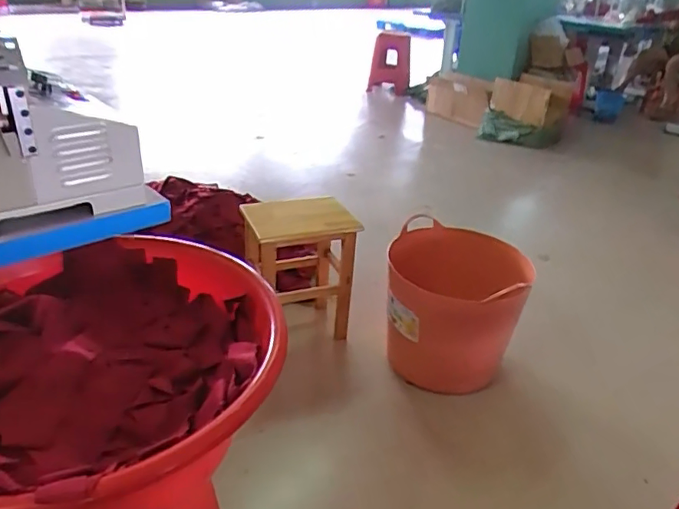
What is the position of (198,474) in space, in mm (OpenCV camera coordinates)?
(-176, 276, 680)

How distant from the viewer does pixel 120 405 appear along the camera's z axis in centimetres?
69.2

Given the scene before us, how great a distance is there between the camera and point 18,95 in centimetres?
66.2

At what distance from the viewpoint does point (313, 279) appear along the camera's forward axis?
6.503ft

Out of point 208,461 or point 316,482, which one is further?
point 316,482

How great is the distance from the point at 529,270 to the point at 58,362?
1.100 metres

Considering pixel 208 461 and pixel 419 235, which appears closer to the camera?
pixel 208 461

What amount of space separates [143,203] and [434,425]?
3.214 feet

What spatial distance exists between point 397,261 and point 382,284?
0.404m

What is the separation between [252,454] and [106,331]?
0.651m

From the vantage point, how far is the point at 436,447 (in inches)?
54.87

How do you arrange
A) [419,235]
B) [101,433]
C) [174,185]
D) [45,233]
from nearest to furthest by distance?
[101,433] < [45,233] < [419,235] < [174,185]

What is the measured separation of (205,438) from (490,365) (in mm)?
1067

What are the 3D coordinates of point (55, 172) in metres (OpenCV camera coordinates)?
(-0.395, -0.115, 0.756)

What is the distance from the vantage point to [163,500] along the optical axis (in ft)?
2.086

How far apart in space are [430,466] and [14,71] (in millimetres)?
1187

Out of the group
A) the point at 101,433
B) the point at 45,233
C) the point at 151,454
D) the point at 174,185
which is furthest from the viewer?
the point at 174,185

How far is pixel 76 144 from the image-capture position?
74.4 centimetres

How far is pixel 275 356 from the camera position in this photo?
2.335 ft

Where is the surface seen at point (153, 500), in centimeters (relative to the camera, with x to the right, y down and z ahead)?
(-21.2, 28.1, 61.9)

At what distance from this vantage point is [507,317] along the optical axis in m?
1.403

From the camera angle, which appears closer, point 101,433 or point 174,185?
point 101,433

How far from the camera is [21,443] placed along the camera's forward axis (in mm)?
612
